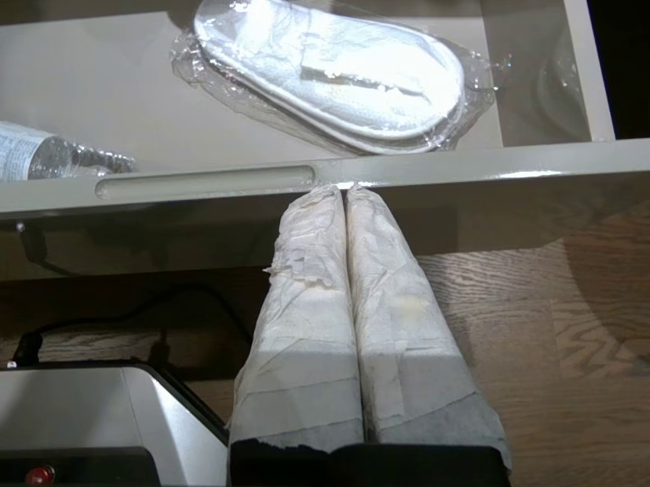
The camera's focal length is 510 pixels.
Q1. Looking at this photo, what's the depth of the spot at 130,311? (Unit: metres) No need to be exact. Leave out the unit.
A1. 0.84

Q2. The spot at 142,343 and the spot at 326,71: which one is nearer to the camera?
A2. spot at 326,71

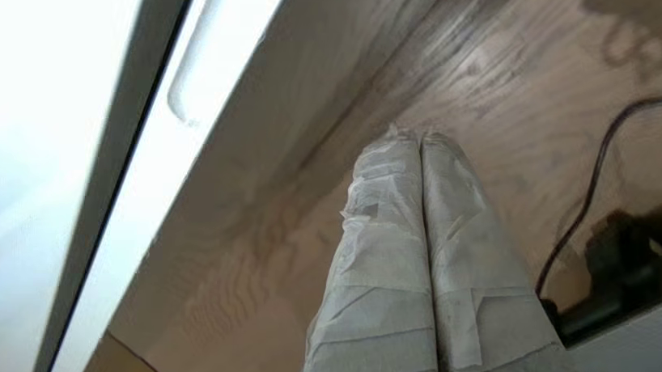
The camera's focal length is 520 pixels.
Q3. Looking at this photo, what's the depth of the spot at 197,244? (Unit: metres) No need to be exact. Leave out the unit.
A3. 1.35

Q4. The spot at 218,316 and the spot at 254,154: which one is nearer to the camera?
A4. spot at 254,154

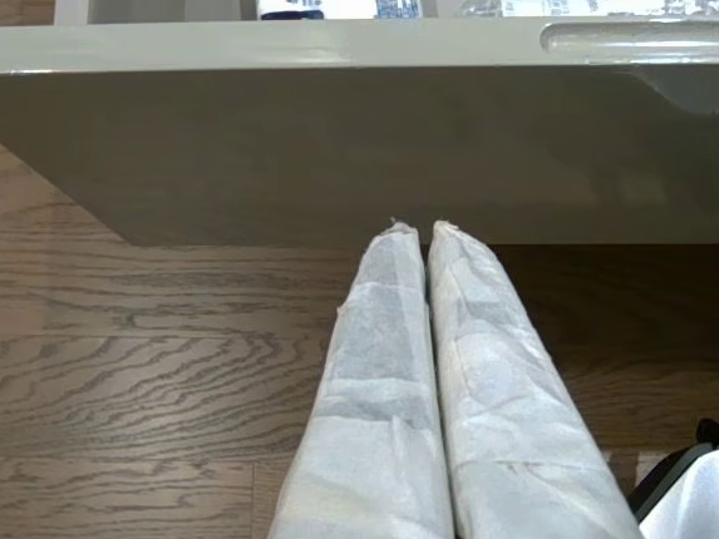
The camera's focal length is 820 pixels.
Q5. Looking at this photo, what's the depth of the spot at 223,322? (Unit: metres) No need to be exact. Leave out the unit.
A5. 0.87

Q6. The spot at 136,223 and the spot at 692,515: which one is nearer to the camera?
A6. spot at 136,223

